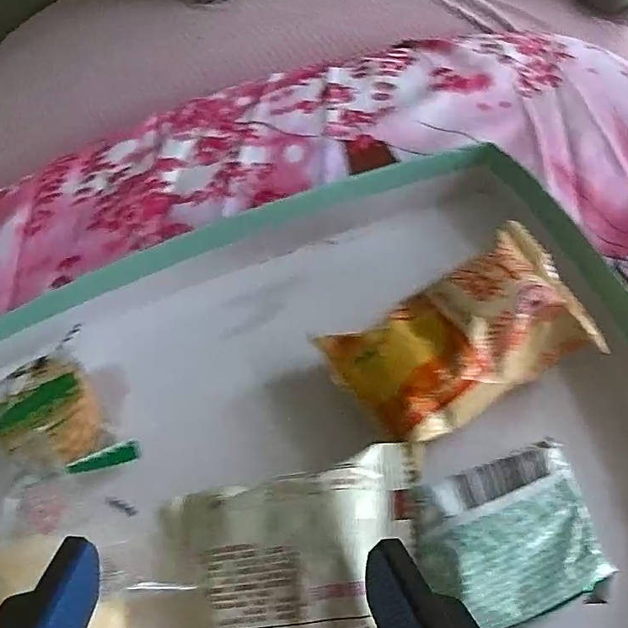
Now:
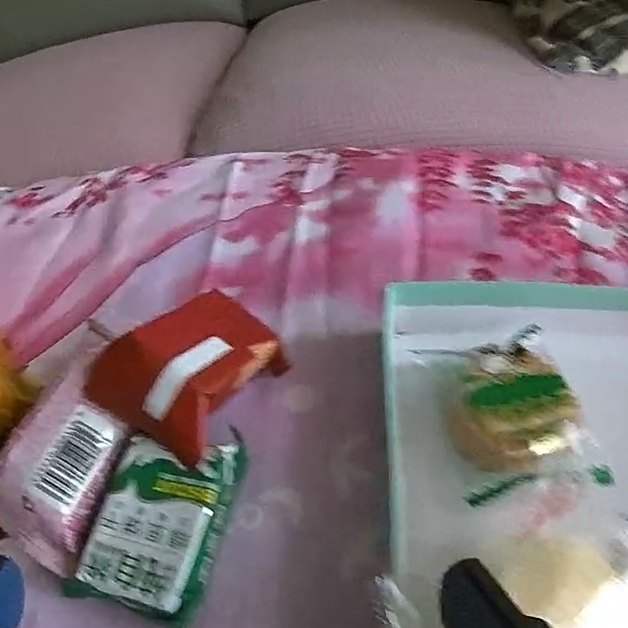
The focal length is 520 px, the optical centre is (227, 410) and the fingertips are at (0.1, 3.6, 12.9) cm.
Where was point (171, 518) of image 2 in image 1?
out of view
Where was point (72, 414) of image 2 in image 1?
out of view
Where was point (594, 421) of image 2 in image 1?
[140, 394]
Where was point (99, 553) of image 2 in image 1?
out of view
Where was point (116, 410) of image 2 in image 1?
out of view
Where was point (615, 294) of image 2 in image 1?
[167, 249]
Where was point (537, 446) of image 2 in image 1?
[47, 450]
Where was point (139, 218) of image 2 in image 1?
out of view
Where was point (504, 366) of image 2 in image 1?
[27, 383]
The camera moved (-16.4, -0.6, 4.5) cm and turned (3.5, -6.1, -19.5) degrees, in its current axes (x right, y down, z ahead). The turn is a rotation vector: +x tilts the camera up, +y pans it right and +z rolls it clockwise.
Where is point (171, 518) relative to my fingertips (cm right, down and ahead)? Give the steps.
Same point in image 1: out of view, so can't triangulate
Depth by eye ≈ 17.3 cm
Right of the camera = (x - centre x) × depth / focal length = (171 - 227) × 17.3 / 520 = -1.9 cm
Down from the camera = (y - centre y) × depth / focal length = (518 - 410) × 17.3 / 520 = 3.6 cm
Offset = (right, down, depth) - fingertips = (-1.9, 3.6, 17.3) - (0.1, 3.6, 12.9) = (-2.0, 0.0, 4.4) cm
Would the fingertips close on that exact spot? no
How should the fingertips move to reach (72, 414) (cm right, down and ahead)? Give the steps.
Same point in image 1: out of view, so can't triangulate
Depth by eye ≈ 19.4 cm
Right of the camera ≈ -6.0 cm
Down from the camera ≈ 0.2 cm
Offset = (right, down, depth) - fingertips = (-6.0, 0.2, 19.4) - (0.1, 3.6, 12.9) = (-6.1, -3.4, 6.5) cm
Would the fingertips close on that exact spot? no
